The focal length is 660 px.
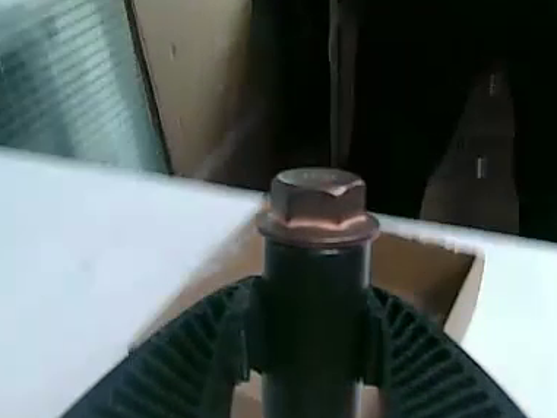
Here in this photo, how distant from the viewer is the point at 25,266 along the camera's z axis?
0.493 m

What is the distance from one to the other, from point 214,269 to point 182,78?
0.847 m

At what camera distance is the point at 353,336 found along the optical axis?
0.132 m

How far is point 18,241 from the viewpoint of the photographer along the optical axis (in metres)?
0.519

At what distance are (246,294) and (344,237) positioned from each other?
0.93 inches

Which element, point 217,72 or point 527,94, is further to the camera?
point 217,72

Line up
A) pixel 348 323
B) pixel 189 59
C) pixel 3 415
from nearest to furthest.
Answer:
pixel 348 323
pixel 3 415
pixel 189 59

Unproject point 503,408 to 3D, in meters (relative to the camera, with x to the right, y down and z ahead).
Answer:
(0.033, 0.029, 0.094)

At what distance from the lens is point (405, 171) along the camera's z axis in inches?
39.69

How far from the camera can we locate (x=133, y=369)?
0.107 metres

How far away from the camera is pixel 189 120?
49.13 inches

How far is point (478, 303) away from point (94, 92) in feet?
2.574

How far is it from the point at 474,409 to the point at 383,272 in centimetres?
34.2

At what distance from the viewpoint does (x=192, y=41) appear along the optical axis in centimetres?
121.6

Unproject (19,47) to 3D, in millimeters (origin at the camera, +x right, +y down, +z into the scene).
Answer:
(-361, -227, 959)

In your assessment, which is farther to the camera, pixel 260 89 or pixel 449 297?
pixel 260 89

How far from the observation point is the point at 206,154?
132.5 centimetres

